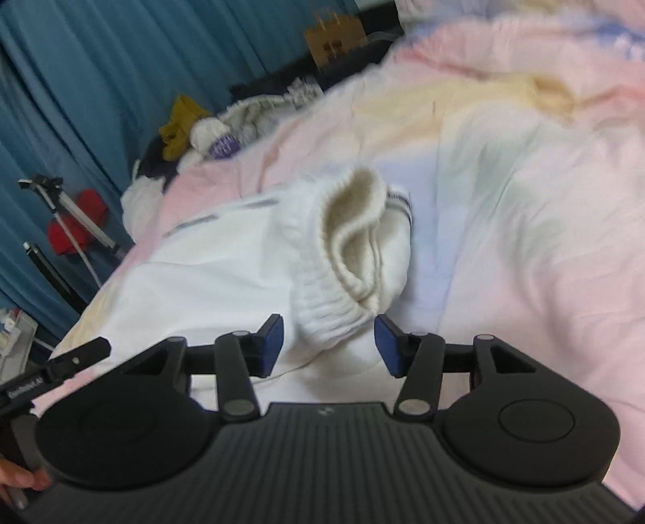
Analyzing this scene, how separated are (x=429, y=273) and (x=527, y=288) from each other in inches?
3.34

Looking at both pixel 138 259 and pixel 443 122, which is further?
pixel 138 259

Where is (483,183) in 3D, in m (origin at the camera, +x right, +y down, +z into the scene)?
(0.139, -0.065, 0.239)

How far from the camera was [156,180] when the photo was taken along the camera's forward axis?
110.7 cm

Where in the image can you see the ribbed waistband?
(334,282)

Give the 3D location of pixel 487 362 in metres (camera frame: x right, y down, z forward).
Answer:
(0.044, 0.030, 0.071)

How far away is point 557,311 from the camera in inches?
5.61

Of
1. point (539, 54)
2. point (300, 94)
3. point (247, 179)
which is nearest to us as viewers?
point (539, 54)

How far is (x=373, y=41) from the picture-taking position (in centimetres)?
85.3

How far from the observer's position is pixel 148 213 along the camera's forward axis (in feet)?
3.32

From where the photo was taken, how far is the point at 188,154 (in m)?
1.03

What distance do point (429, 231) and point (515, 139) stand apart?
12.8 cm

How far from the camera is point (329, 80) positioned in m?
0.86

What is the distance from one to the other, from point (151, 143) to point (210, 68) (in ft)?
1.69

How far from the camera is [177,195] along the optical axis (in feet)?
1.70

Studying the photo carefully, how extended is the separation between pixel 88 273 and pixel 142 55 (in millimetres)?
1241

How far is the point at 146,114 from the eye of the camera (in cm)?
120.9

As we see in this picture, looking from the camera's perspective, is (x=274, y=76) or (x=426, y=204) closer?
(x=426, y=204)
